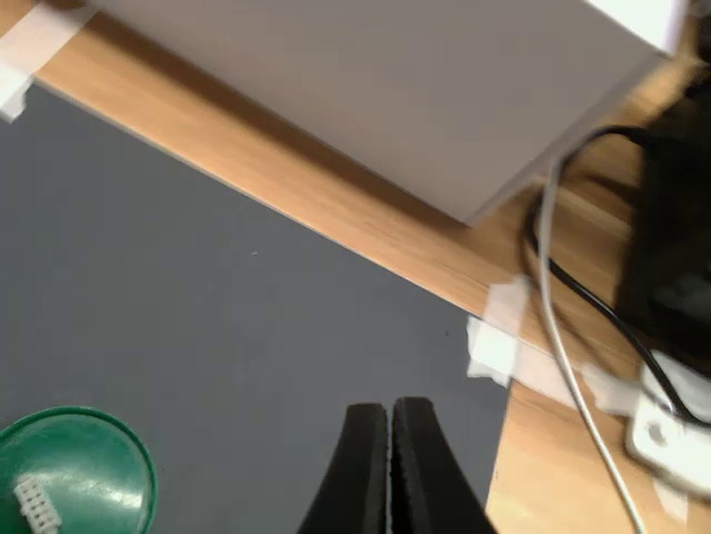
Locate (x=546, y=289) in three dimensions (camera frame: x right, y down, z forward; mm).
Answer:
(134, 16, 479)

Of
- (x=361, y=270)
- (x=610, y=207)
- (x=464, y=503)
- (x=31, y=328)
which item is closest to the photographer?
(x=464, y=503)

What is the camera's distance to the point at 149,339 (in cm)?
38.0

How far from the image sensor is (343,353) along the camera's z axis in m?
0.42

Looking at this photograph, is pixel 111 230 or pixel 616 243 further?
pixel 616 243

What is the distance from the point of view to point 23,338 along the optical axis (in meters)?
0.36

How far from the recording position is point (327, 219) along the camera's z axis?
0.45 metres

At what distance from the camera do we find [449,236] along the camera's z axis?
0.48 meters

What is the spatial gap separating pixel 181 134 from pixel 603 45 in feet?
0.86

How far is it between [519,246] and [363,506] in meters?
0.39

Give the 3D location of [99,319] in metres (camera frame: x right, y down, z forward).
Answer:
(-0.142, 0.029, 0.375)

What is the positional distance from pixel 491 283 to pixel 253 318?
173mm

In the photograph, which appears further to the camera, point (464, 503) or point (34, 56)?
point (34, 56)

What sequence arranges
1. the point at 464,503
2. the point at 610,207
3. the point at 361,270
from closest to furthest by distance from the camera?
the point at 464,503
the point at 361,270
the point at 610,207

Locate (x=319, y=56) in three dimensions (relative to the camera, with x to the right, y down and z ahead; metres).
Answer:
(-0.022, -0.126, 0.407)

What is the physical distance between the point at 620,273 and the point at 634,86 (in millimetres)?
211

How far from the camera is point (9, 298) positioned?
36.4 cm

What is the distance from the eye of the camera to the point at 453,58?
0.36m

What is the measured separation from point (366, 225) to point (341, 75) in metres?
0.10

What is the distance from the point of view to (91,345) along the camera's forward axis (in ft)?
1.21

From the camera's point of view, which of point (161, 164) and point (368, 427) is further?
point (161, 164)

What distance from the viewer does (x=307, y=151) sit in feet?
1.54

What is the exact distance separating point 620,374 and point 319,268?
0.736ft
